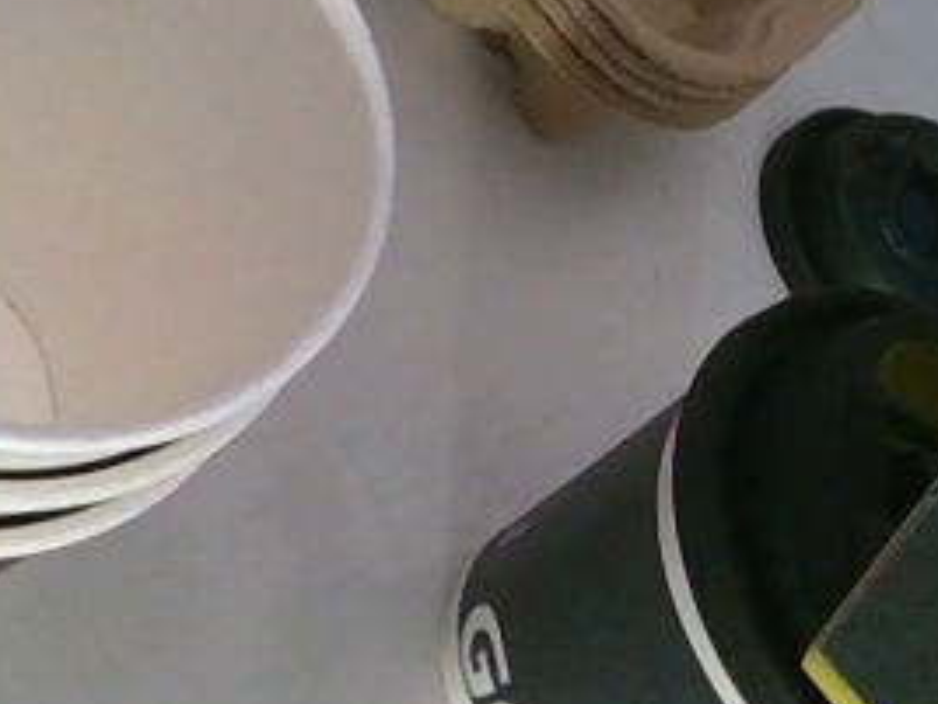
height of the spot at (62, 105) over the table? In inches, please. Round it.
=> 4 in
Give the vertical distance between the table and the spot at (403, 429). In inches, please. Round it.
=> 0 in
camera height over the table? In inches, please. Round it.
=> 10 in
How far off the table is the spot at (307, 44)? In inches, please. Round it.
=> 5 in
